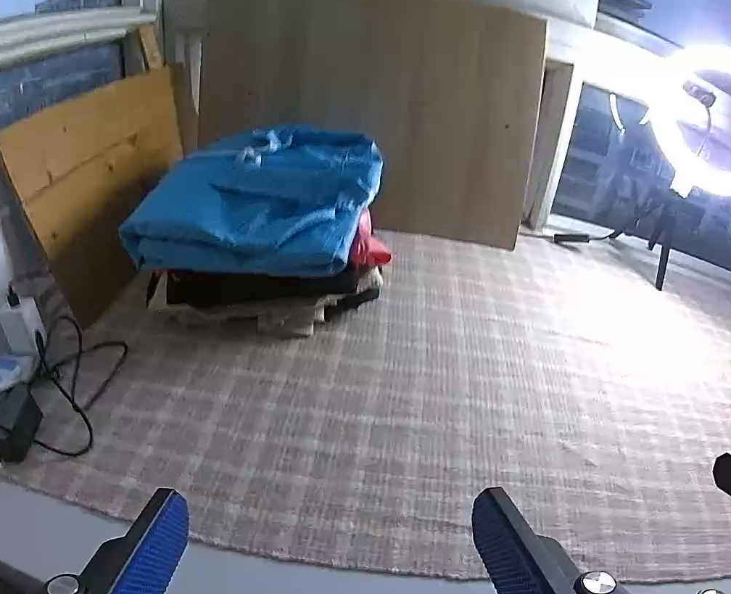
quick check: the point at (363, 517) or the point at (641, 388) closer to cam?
It looks like the point at (363, 517) is nearer.
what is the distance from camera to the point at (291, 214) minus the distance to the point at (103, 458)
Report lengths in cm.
by 12.2 cm
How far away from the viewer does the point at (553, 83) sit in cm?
66.6 cm, roughly.
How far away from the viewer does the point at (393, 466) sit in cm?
Roughly 34.6 cm.
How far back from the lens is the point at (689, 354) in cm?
Around 53.7 cm.
